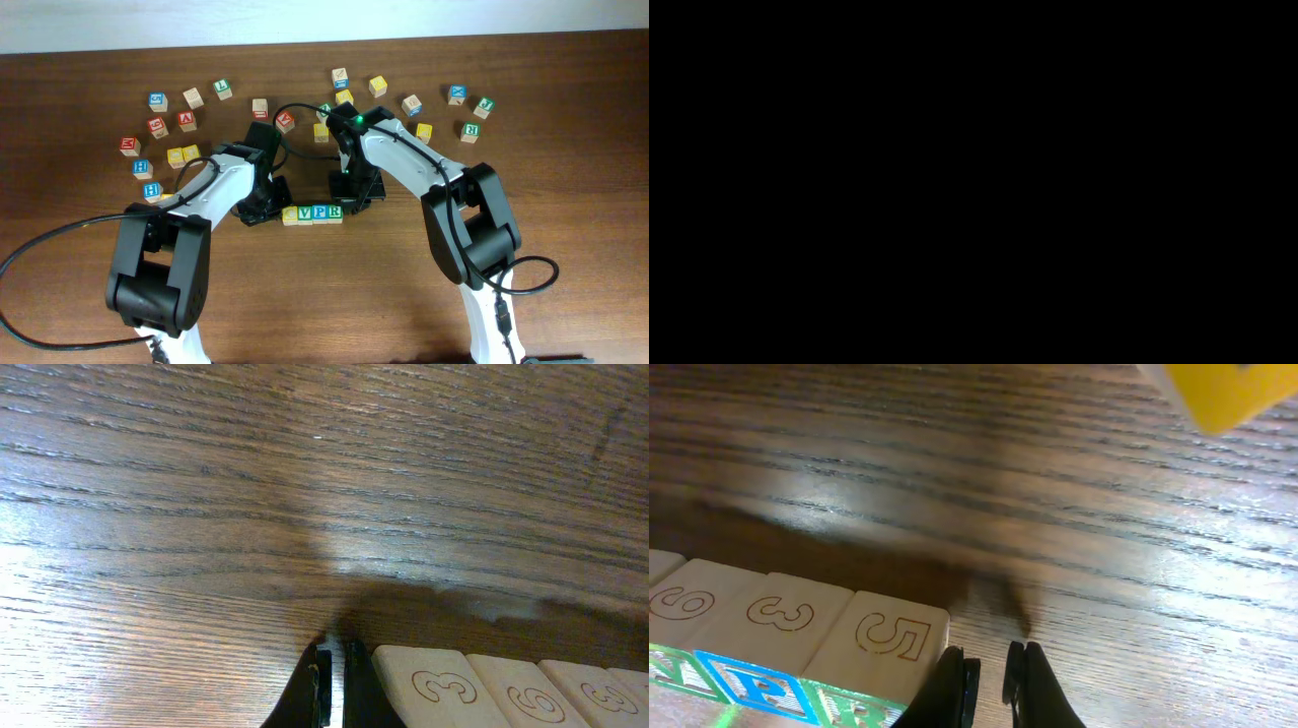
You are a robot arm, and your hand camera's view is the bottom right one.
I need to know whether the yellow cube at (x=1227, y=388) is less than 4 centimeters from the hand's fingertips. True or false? False.
